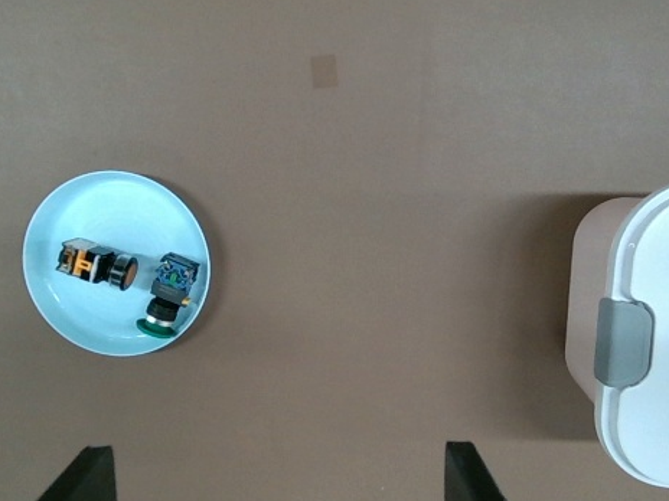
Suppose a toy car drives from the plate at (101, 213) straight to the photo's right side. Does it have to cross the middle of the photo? Yes
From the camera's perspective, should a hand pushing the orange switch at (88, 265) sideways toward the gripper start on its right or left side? Left
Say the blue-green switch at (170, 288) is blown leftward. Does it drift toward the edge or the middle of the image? The edge
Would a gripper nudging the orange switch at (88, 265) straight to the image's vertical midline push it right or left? Right
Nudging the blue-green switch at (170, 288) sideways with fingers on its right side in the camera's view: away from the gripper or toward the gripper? Away from the gripper
